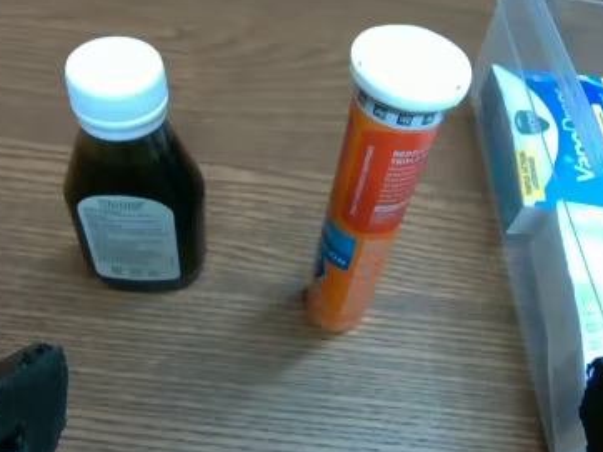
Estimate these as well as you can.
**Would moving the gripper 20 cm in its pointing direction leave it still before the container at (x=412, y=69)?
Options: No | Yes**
No

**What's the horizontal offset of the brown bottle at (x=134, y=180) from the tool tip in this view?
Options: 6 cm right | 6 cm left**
6 cm left

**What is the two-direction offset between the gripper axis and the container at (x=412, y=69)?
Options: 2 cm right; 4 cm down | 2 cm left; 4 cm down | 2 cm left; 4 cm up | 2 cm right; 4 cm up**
2 cm right; 4 cm up

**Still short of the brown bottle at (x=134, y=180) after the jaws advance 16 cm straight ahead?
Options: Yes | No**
No

